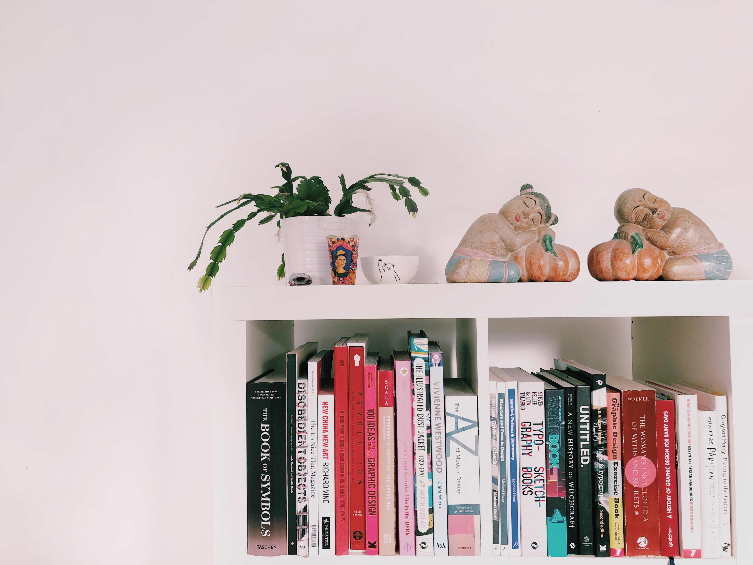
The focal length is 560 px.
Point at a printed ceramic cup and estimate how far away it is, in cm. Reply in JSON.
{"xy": [343, 258], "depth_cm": 81.4}
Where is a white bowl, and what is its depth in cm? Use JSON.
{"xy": [389, 269], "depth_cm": 81.4}
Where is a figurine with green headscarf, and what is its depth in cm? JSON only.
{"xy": [513, 245], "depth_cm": 81.8}
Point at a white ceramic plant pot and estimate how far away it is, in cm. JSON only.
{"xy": [312, 244], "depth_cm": 84.7}
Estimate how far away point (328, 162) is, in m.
1.113
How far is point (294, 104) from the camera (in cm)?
112.3
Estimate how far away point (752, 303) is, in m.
0.756
